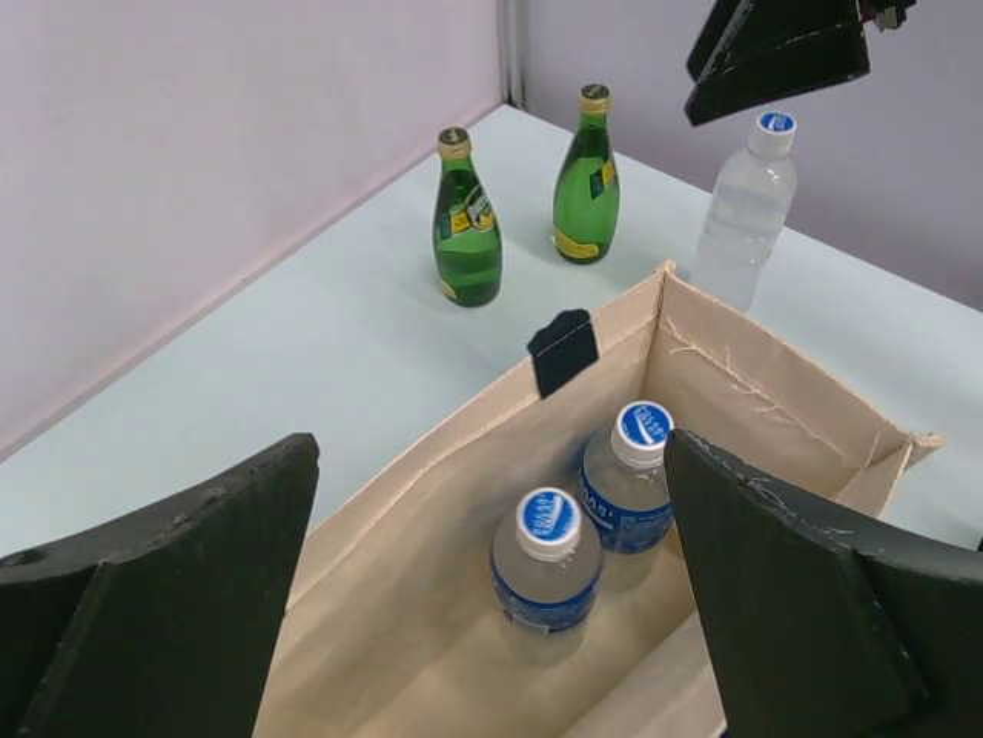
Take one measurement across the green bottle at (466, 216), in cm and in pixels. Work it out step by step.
Real size ≈ 5.6 cm
Edges: (435, 216), (495, 216)
Size in the image = 495 − 435 = 60 px
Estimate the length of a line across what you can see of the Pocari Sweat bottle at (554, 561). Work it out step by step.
Real size ≈ 5.7 cm
Edges: (492, 548), (599, 571)
Size in the image = √((599 − 492)² + (571 − 548)²) = 109 px
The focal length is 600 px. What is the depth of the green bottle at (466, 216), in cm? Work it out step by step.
Depth = focal length × real size ÷ size in the image = 600 × 5.6 ÷ 60 = 56.0 cm
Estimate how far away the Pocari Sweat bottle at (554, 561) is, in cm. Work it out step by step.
Depth = focal length × real size ÷ size in the image = 600 × 5.7 ÷ 109 = 31.4 cm
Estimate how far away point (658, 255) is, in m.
0.661
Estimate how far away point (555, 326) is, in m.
0.286
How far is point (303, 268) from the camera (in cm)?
68.4
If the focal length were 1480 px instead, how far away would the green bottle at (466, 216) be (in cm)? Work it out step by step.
Depth = focal length × real size ÷ size in the image = 1480 × 5.6 ÷ 60 = 138.1 cm
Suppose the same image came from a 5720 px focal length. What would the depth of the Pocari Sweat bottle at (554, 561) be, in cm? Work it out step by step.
Depth = focal length × real size ÷ size in the image = 5720 × 5.7 ÷ 109 = 299.1 cm
